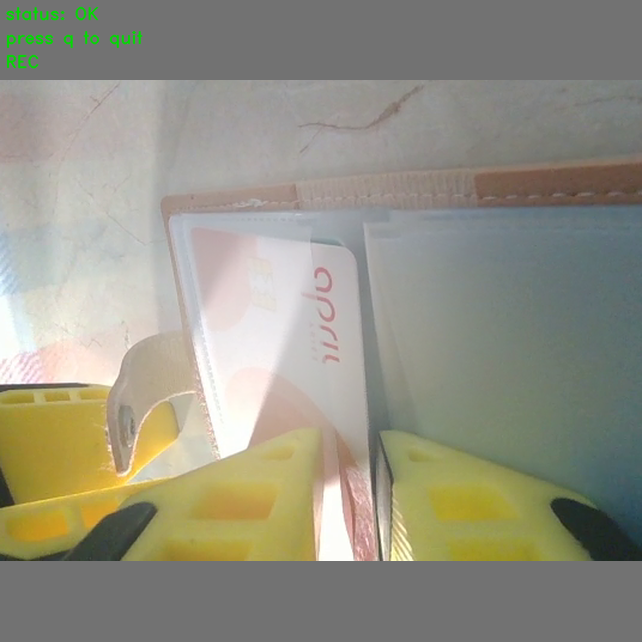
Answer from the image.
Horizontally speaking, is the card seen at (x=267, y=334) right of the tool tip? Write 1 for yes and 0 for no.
0

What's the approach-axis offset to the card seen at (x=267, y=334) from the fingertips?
roughly 0.019m

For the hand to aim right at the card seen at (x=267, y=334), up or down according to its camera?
up

